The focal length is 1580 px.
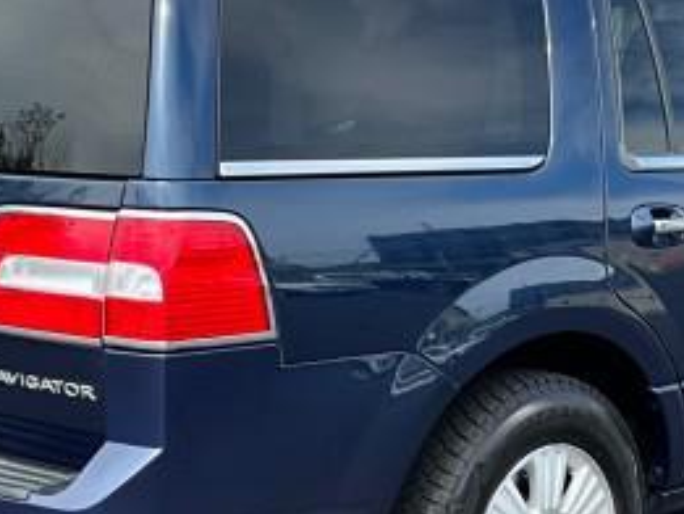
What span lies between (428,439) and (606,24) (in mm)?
1213

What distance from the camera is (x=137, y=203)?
3052mm

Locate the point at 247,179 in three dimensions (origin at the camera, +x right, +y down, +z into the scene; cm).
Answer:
(-19, -15, 317)

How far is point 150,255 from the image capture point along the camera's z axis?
3.02m

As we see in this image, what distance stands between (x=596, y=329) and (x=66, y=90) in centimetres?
137

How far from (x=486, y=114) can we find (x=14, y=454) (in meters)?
1.31

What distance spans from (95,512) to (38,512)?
0.42ft

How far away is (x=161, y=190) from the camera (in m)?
3.05

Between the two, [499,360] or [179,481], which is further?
[499,360]

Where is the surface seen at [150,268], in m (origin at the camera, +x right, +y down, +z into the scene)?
(-0.36, 0.02, 3.01)

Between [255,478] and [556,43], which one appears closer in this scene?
[255,478]

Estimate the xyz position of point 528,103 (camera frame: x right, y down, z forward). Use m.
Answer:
(0.45, -0.37, 3.78)

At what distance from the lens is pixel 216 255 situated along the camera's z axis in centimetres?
307

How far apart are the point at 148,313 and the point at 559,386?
116 centimetres

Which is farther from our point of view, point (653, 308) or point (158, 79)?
point (653, 308)

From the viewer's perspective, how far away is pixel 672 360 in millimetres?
3995

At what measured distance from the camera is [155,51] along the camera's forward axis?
10.3 ft

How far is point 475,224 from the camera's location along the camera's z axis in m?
3.52

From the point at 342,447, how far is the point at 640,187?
1145 mm

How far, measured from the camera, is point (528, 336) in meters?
3.60

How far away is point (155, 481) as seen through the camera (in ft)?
9.98
